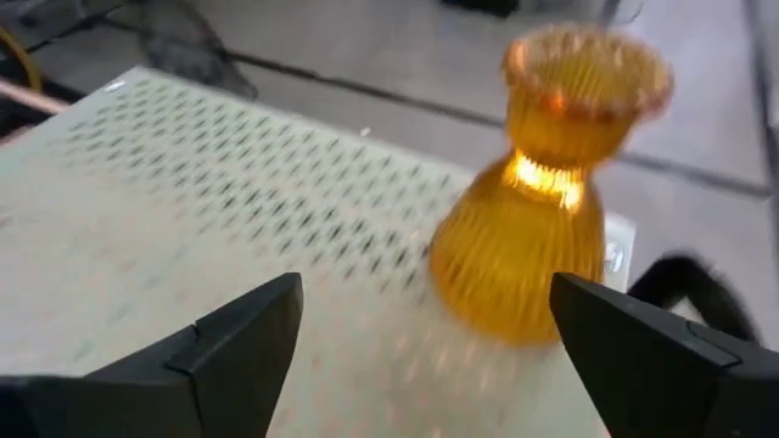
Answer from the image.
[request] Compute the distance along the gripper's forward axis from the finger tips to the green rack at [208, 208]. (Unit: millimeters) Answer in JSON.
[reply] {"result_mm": 81}
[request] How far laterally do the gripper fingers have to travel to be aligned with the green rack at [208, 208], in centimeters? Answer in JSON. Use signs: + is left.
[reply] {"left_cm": 10.1}
